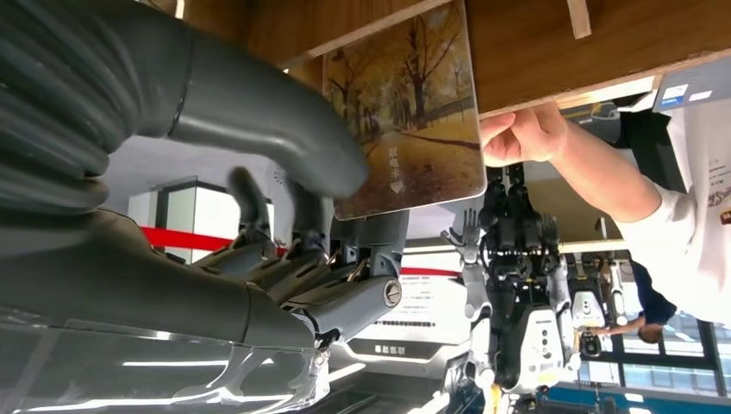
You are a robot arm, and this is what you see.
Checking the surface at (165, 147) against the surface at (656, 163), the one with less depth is the surface at (656, 163).
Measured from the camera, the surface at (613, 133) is 2.45 metres away.
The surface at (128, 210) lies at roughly 3.74 metres from the camera.
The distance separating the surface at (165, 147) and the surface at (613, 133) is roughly 3.01 metres.
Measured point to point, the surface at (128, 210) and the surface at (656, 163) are 4.21 metres apart.
